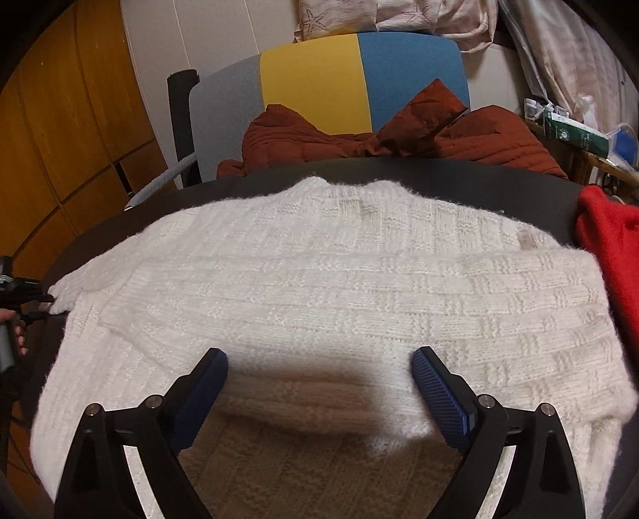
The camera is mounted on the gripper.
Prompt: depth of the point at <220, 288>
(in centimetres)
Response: 17.3 cm

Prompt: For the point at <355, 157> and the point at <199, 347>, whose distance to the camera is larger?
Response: the point at <355, 157>

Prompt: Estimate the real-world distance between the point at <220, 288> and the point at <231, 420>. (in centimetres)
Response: 9.9 cm

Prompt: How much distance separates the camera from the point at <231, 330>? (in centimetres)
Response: 14.2 cm

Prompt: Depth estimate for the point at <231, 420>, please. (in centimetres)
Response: 10.4 cm

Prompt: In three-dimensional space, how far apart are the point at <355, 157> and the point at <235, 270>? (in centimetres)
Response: 33.3 cm

